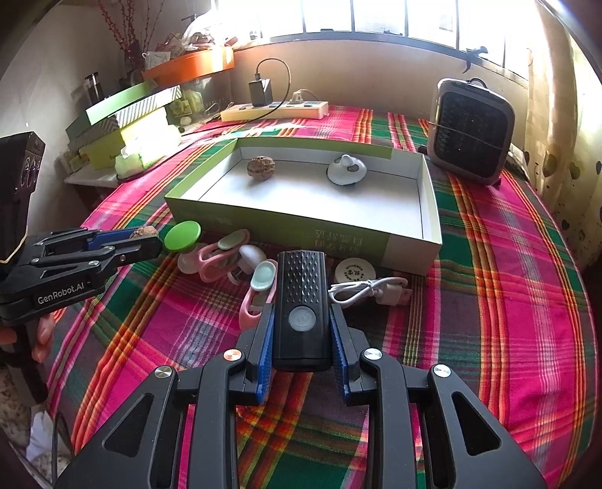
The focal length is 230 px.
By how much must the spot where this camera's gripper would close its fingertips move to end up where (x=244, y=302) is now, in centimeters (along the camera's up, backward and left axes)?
(0.6, -0.7, 3.4)

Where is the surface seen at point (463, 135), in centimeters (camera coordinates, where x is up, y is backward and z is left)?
(14.7, -21.0, -20.8)

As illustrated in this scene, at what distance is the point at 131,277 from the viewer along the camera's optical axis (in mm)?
181

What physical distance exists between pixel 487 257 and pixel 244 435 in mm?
237

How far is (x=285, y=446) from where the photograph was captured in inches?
3.67

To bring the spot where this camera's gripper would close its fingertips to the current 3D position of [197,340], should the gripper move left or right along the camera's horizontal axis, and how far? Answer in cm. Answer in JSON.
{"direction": "left", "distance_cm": 7.1}

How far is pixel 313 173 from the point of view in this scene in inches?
10.21

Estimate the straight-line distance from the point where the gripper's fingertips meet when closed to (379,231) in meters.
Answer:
0.074

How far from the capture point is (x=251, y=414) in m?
0.107

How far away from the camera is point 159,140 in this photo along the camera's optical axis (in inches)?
13.92

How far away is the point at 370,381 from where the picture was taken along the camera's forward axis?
0.068m

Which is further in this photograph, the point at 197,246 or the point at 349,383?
the point at 197,246

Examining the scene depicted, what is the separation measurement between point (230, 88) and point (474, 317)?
2.654 ft

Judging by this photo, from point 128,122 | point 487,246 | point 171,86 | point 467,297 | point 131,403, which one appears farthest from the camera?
point 171,86

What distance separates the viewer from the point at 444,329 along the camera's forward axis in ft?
0.425

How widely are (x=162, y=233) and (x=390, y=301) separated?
8.91 inches

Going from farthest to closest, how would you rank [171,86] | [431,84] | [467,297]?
[171,86] → [431,84] → [467,297]

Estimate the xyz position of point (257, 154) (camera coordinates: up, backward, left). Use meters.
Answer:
(0.133, -0.293, 0.057)

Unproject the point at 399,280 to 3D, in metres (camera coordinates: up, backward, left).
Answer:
(-0.018, -0.137, -0.063)

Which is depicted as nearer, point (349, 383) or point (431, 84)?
point (349, 383)

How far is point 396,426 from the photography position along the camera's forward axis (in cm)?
4.5

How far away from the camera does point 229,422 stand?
2.03 inches

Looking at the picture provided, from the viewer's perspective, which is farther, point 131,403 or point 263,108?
point 263,108

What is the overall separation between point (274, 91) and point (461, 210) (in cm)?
62.4

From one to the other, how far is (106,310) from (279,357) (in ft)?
0.603

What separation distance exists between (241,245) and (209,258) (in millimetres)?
28

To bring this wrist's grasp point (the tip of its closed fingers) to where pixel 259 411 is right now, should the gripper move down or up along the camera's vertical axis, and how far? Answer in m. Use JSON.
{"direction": "down", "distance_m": 0.054}
